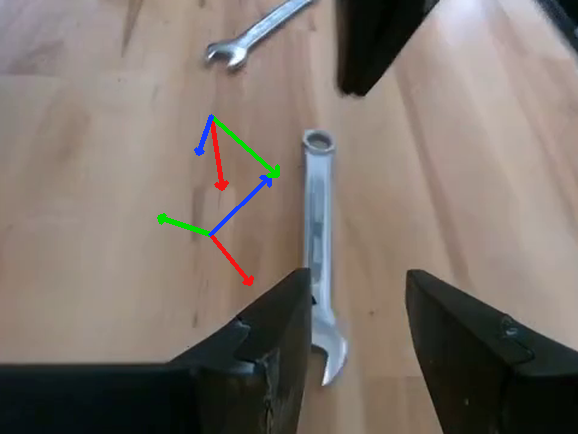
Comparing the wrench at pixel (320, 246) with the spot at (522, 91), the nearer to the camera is the wrench at pixel (320, 246).
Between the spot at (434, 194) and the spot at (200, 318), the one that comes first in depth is the spot at (200, 318).
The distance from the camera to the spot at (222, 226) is 161 millimetres.
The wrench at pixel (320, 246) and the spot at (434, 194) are 63 millimetres apart.
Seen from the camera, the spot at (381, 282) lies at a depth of 150 millimetres.
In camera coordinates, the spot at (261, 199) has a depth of 170 millimetres.
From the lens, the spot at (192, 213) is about 164 millimetres away.
